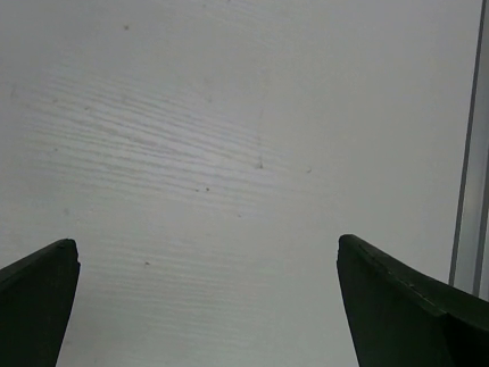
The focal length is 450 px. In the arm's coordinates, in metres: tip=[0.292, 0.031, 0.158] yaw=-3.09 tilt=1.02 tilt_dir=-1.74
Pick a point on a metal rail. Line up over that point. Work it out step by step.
Metal rail: pixel (480, 117)
Going straight down, the gripper lands at: (142, 243)
Gap right in the image ≈ 0.299 m
Gap up in the image ≈ 0.107 m
Image right, in the arm's axes = (cos(yaw), sin(yaw)) = (cos(-3.09), sin(-3.09)) = (-0.999, -0.052)
Image up, in the arm's axes = (-sin(yaw), cos(yaw)) = (0.052, -0.999)
Move = gap right * image right + gap up * image up = 0.299 * (-0.999, -0.052) + 0.107 * (0.052, -0.999) = (-0.293, -0.122) m
New position = tip + move = (0.292, 0.031) + (-0.293, -0.122) = (-0.001, -0.091) m
Length of the move = sqrt((-0.293)^2 + (-0.122)^2) = 0.317 m
Lined up to begin with (within 0.02 m)? 0.317 >= 0.02, so no
